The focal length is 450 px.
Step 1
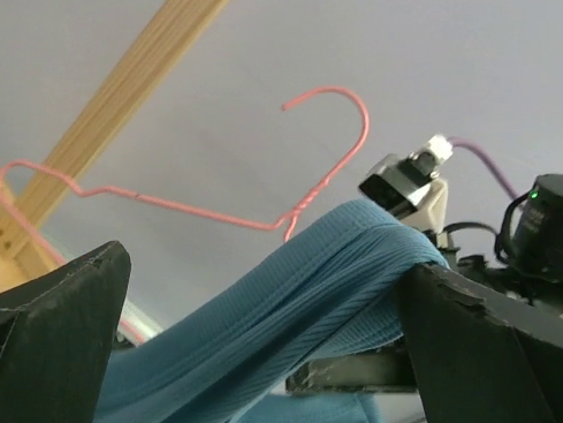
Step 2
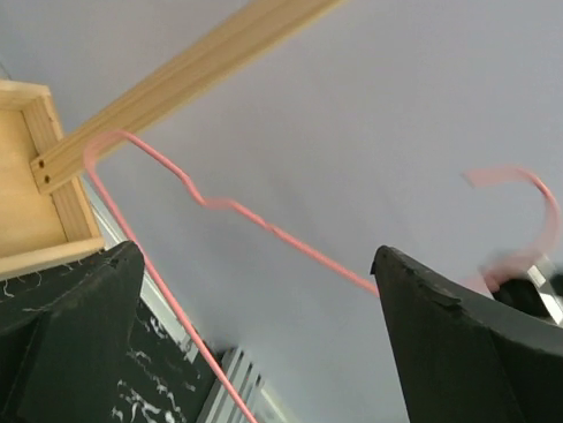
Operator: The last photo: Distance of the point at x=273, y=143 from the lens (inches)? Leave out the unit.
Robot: 24.5
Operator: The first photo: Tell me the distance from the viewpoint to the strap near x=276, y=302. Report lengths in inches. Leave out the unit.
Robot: 5.0
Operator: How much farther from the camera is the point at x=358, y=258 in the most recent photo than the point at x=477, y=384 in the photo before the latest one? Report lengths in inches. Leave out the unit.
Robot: 23.0
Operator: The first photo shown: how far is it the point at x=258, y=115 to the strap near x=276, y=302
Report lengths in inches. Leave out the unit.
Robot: 19.9
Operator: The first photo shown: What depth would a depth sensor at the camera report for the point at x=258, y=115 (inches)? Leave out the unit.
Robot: 23.9
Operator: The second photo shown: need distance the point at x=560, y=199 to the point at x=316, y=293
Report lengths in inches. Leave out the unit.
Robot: 14.4
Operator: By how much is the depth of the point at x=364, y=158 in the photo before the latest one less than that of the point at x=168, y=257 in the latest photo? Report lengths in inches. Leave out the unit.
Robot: 6.1
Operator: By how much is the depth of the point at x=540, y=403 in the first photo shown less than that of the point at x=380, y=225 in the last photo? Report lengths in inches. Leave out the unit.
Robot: 22.4
